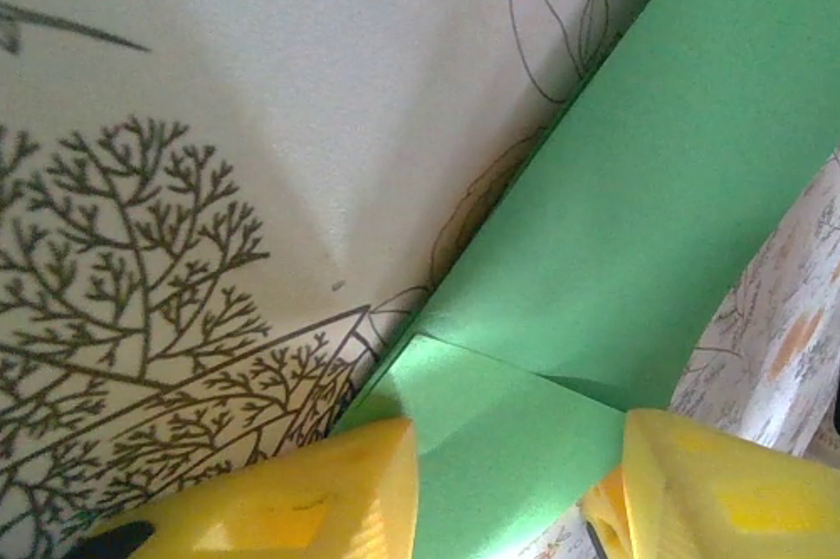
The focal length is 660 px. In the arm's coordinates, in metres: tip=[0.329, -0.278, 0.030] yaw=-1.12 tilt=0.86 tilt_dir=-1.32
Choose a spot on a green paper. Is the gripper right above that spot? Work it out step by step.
Green paper: at (593, 279)
Where the gripper would land: (470, 408)
Offset right in the picture ~ 0.026 m
Offset up in the picture ~ 0.011 m
Picture right, in the arm's axes = (cos(yaw), sin(yaw)) = (cos(-1.12), sin(-1.12)) = (0.436, -0.900)
Picture up, in the arm's axes = (-sin(yaw), cos(yaw)) = (0.900, 0.436)
Move = offset right * picture right + offset up * picture up = 0.026 * (0.436, -0.900) + 0.011 * (0.900, 0.436) = (0.021, -0.019) m
Target = tip + move = (0.329, -0.278) + (0.021, -0.019) = (0.350, -0.297) m
Length of the move = sqrt(0.021**2 + (-0.019)**2) = 0.028 m
Lined up (within 0.02 m)? 0.028 >= 0.02, so no
